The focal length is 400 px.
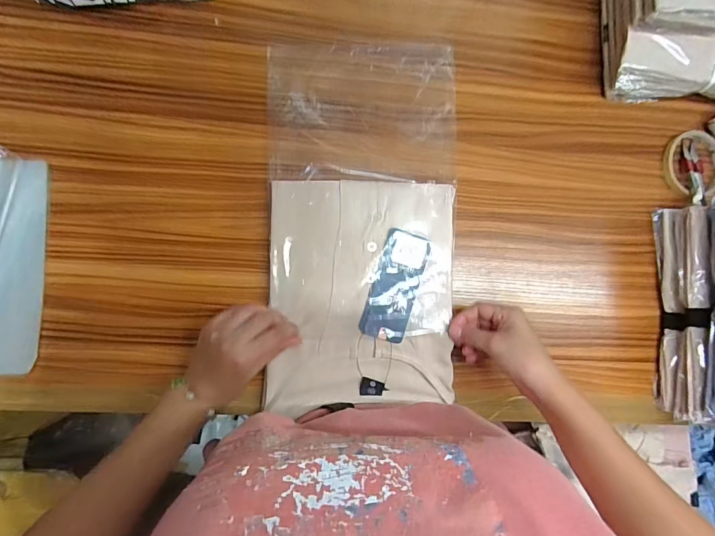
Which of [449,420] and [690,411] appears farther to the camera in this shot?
[690,411]

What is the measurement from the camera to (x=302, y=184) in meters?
0.462

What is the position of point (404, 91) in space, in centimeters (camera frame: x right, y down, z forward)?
(5.7, -20.8, 47.3)

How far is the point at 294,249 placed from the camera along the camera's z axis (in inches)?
18.01

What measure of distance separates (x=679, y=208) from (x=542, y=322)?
0.730 ft

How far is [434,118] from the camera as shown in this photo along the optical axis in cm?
47.4

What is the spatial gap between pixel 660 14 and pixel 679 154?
18.6 centimetres

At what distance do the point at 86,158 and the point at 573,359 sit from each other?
24.11 inches

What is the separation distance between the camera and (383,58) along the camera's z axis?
483 mm

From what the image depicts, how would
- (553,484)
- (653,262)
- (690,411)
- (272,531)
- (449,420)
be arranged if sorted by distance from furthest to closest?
(653,262) → (690,411) → (449,420) → (553,484) → (272,531)

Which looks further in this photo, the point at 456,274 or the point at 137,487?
the point at 456,274

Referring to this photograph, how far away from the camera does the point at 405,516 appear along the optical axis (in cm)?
20.3

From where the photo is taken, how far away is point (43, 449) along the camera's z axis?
54.6 centimetres

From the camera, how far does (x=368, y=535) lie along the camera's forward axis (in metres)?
0.194

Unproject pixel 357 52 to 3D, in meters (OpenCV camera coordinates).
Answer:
(0.001, -0.260, 0.487)

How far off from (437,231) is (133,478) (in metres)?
0.371

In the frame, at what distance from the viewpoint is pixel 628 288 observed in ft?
1.656

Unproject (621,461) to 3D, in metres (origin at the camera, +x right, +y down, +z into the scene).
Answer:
(0.223, 0.163, 0.327)

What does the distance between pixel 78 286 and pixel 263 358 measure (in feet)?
0.770

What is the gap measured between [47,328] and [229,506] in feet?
1.265

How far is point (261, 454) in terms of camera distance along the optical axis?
23.3 cm

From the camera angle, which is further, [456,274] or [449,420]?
[456,274]

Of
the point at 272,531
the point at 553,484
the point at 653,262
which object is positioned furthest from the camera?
the point at 653,262
